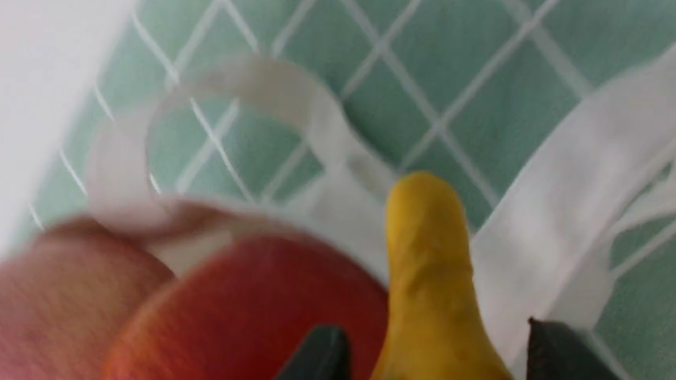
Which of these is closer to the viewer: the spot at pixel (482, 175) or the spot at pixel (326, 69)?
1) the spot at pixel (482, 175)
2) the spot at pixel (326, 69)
1
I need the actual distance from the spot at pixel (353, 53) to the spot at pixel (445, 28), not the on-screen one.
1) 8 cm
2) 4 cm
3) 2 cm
2
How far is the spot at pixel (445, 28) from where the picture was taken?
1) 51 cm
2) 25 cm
2
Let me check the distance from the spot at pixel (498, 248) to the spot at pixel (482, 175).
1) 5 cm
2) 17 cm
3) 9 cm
3
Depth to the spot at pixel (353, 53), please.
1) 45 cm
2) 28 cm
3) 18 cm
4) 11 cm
2
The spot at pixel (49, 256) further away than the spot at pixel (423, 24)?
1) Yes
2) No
2
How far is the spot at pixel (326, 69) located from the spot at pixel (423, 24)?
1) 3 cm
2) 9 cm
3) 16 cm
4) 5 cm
4
